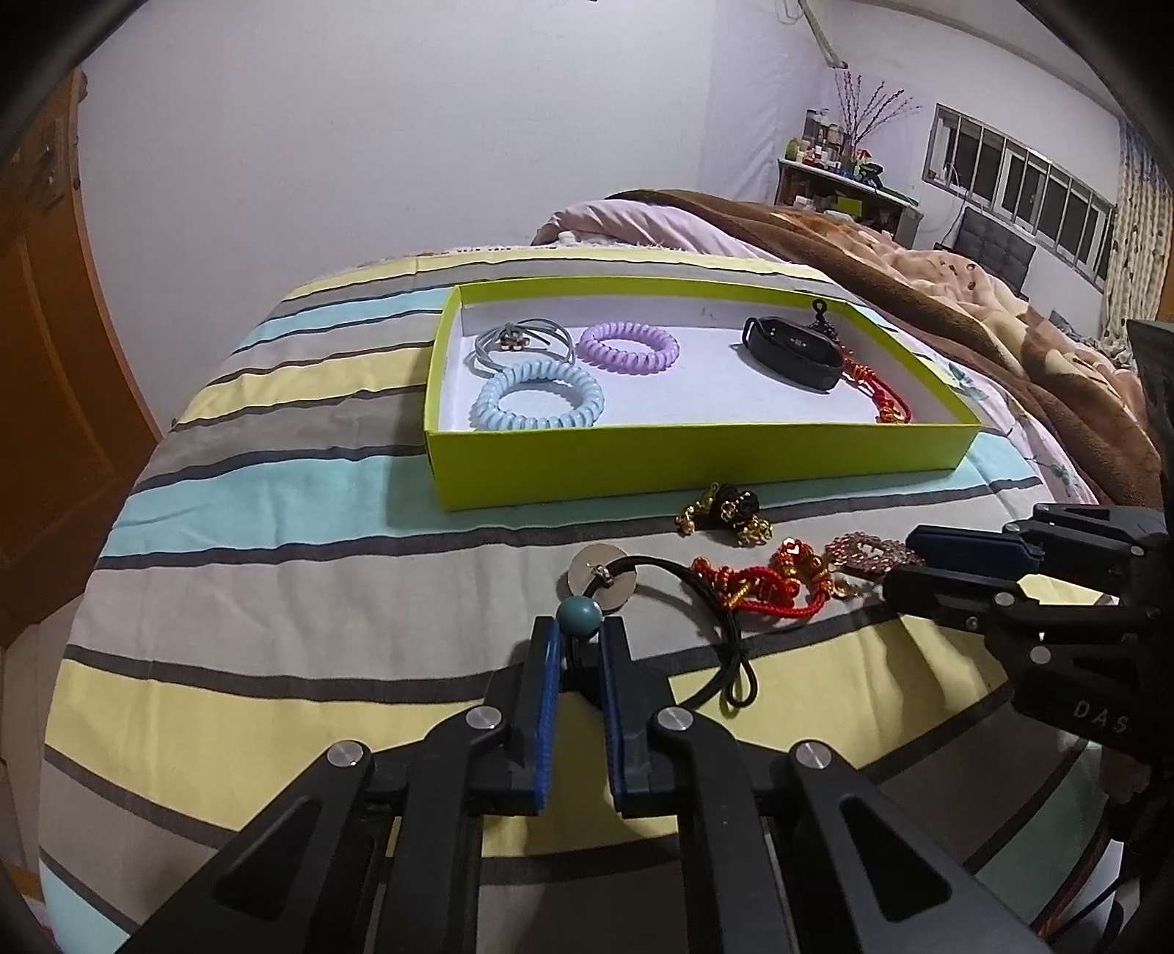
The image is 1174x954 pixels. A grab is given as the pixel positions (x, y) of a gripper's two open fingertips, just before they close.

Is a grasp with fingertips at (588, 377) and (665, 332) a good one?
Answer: Yes

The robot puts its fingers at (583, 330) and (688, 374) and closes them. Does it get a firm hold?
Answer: Yes

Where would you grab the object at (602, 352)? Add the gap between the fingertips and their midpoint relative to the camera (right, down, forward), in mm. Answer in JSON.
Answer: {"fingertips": [[562, 334], [702, 365]], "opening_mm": 83, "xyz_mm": [27, -93, 241]}

